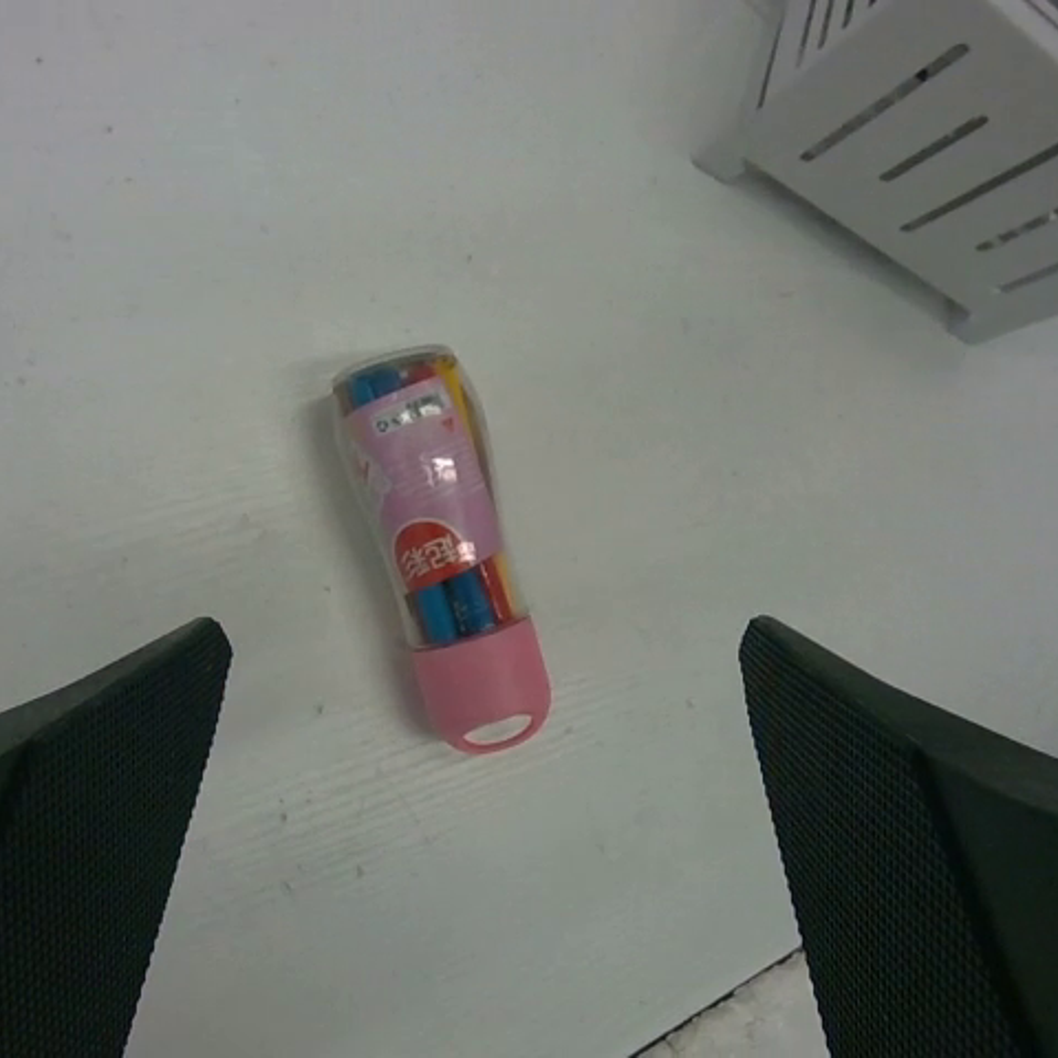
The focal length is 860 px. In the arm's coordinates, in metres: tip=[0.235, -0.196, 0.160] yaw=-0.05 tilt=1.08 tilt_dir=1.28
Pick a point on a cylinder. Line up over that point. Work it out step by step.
Cylinder: pixel (444, 554)
Going straight down, the gripper lands at: (302, 685)
Error right in the picture ≈ 0.035 m
Error up in the picture ≈ 0.040 m
Picture right, in the arm's axes = (cos(yaw), sin(yaw)) = (cos(-0.05), sin(-0.05)) = (0.999, -0.050)
Picture up, in the arm's axes = (-sin(yaw), cos(yaw)) = (0.050, 0.999)
Move = error right × picture right + error up × picture up = 0.035 × (0.999, -0.050) + 0.040 × (0.050, 0.999) = (0.037, 0.038) m
Target = tip + move = (0.235, -0.196) + (0.037, 0.038) = (0.272, -0.158) m
Length of the move = √(0.037² + 0.038²) = 0.053 m
Lined up before the move (within 0.02 m)? 0.053 ≥ 0.02, so no
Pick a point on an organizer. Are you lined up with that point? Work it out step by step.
Organizer: pixel (992, 155)
Going straight down, the gripper lands at: (302, 685)
Error right in the picture ≈ 0.238 m
Error up in the picture ≈ 0.204 m
Picture right, in the arm's axes = (cos(yaw), sin(yaw)) = (cos(-0.05), sin(-0.05)) = (0.999, -0.050)
Picture up, in the arm's axes = (-sin(yaw), cos(yaw)) = (0.050, 0.999)
Move = error right × picture right + error up × picture up = 0.238 × (0.999, -0.050) + 0.204 × (0.050, 0.999) = (0.248, 0.192) m
Target = tip + move = (0.235, -0.196) + (0.248, 0.192) = (0.483, -0.004) m
Length of the move = √(0.248² + 0.192²) = 0.314 m
Lined up (within 0.02 m)? 0.314 ≥ 0.02, so no
